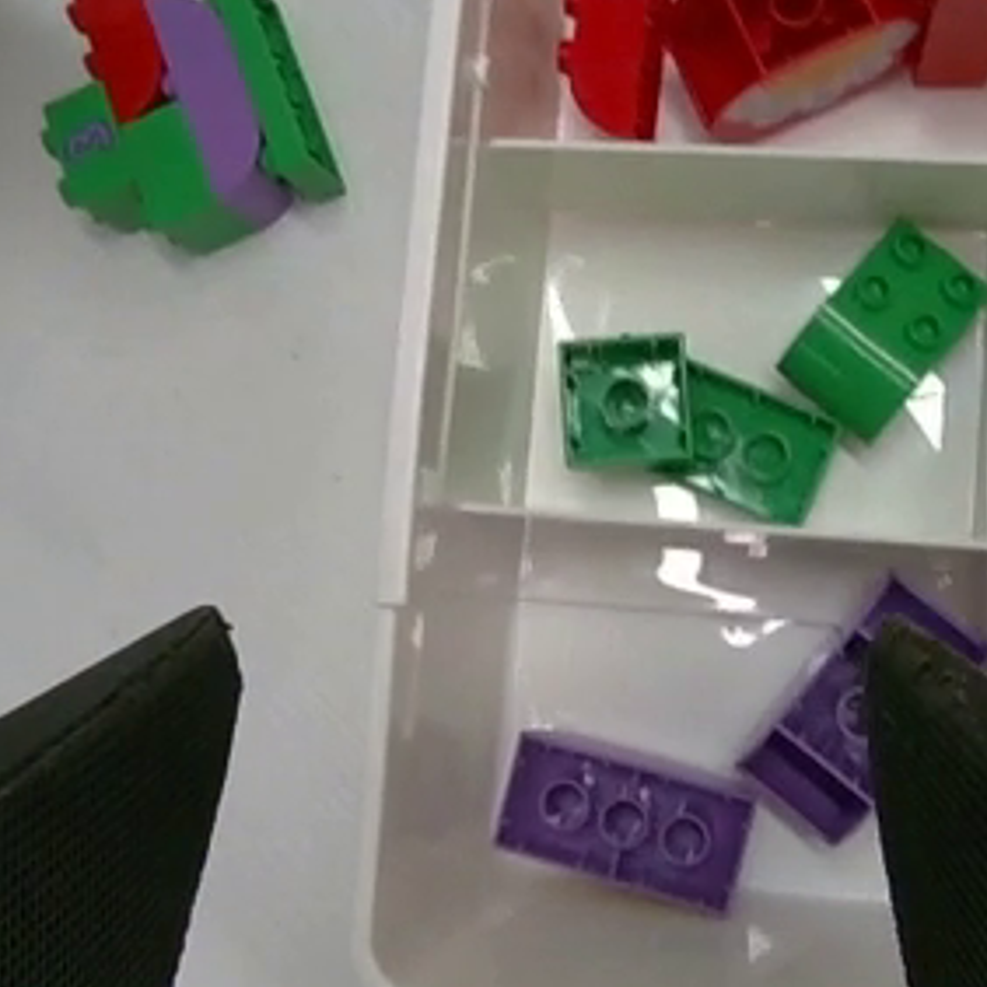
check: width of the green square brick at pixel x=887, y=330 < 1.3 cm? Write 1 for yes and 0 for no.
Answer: 0
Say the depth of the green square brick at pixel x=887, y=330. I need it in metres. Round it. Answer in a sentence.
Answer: The depth of the green square brick at pixel x=887, y=330 is 0.34 m.
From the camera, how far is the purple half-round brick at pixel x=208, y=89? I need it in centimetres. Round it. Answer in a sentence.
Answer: Relative to the camera, the purple half-round brick at pixel x=208, y=89 sits at a depth of 38 cm.
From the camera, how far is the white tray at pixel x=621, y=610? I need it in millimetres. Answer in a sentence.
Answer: The distance between the lens and the white tray at pixel x=621, y=610 is 377 mm.
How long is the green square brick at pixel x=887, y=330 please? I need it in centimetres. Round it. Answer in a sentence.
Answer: The span of the green square brick at pixel x=887, y=330 along its longest direction is 5 cm.
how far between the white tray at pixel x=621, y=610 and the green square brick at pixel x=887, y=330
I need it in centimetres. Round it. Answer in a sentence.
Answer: From the white tray at pixel x=621, y=610 to the green square brick at pixel x=887, y=330 it is 10 cm.
